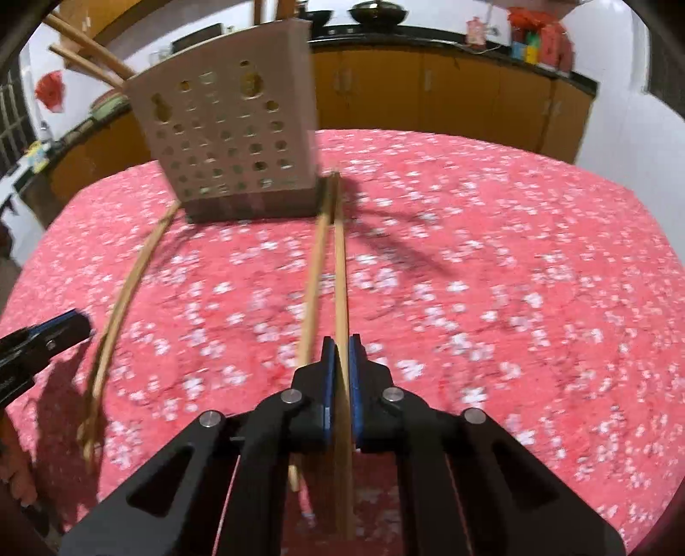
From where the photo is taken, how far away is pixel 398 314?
14.0cm

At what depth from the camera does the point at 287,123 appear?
0.461 feet

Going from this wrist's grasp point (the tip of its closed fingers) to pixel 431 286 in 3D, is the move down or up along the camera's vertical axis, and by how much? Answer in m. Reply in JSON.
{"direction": "up", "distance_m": 0.031}

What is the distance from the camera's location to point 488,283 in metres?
0.148

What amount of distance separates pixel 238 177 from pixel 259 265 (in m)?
0.069

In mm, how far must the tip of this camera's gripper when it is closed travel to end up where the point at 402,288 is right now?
50

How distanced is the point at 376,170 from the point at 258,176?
11.6 cm

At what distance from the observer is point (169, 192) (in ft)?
0.830

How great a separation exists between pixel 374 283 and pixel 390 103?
1278 mm

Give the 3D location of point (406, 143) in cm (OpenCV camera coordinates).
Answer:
(7.6, -15.9, 27.7)

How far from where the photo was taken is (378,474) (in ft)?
0.297

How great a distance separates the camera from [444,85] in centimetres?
96.2

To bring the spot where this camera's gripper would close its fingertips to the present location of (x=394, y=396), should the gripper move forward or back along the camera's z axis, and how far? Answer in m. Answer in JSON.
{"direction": "back", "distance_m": 0.052}

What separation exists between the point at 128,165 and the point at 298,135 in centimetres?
190.4

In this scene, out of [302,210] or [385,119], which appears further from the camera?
[385,119]

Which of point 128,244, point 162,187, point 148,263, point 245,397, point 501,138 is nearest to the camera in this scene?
point 245,397

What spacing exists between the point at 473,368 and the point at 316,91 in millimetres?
1328

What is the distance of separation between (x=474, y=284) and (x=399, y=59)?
1260 millimetres

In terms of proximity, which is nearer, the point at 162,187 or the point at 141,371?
the point at 141,371

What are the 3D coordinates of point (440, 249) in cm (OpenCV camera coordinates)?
(6.6, -1.9, 16.8)

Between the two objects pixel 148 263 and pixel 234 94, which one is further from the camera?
pixel 148 263

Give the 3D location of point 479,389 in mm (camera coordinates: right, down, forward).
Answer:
(68, 55, 110)

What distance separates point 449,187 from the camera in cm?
21.6

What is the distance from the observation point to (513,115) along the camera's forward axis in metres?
1.006

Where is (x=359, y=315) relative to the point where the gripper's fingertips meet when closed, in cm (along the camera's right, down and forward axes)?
(0.8, -1.6, 1.2)

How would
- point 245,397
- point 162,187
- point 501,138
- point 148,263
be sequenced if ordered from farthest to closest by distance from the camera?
point 501,138 > point 162,187 > point 148,263 > point 245,397

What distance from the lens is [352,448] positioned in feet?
0.324
